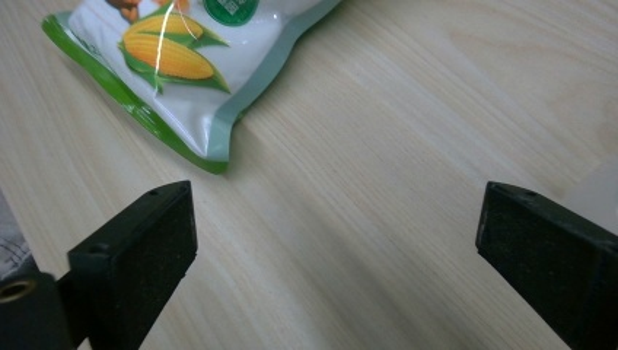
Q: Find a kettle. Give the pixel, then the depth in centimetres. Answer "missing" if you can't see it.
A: missing
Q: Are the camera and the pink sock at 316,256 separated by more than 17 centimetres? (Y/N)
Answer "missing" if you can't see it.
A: missing
Q: Give me the depth of pixel 411,241. Round it. Reply in plain English.
A: About 14 centimetres.
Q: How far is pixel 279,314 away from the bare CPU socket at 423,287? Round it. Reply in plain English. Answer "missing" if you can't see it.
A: missing
Q: Give the depth of pixel 605,148 relative to the camera. Round it. Reply in plain English.
A: Roughly 14 centimetres from the viewpoint.
Q: Could you check if the bag at 185,69 is closer to the camera than 10 centimetres? (Y/N)
Answer "missing" if you can't see it.
A: N
